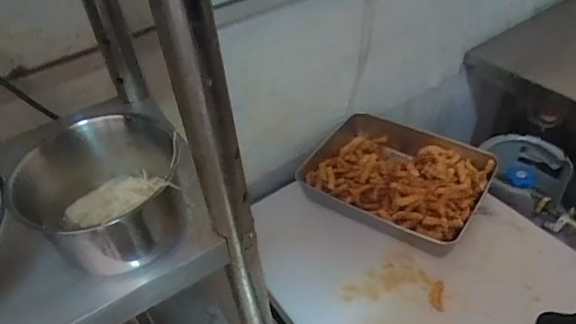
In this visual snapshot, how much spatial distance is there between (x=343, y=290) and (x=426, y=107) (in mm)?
547

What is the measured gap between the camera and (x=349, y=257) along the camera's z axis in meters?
0.754

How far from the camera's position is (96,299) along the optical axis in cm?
39.2

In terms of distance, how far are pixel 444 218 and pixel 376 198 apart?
0.379 feet

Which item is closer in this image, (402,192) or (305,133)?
(402,192)

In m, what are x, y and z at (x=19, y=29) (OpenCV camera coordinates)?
(-0.319, -0.157, 0.555)

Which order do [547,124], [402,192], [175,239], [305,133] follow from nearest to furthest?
[175,239], [402,192], [305,133], [547,124]

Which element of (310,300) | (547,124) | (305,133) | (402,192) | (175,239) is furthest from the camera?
(547,124)

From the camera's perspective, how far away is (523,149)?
98.6cm

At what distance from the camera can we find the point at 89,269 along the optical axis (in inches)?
15.07

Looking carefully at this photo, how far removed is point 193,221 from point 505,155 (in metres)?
0.785

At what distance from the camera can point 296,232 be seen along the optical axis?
77.5cm

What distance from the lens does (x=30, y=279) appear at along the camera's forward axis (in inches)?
14.79

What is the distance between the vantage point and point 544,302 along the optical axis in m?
0.680

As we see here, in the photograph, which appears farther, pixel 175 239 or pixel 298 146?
pixel 298 146

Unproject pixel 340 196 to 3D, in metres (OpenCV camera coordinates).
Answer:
(0.090, 0.059, 0.804)

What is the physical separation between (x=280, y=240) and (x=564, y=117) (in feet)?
2.929

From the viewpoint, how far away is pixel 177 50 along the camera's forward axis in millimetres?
293

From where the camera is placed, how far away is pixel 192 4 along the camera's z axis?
10.84 inches

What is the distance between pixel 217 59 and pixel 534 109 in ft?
3.630

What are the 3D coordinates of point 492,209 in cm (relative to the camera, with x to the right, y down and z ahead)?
(35.4, 8.2, 80.7)

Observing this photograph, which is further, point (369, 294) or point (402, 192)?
point (402, 192)

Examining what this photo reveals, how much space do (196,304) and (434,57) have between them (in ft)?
2.482
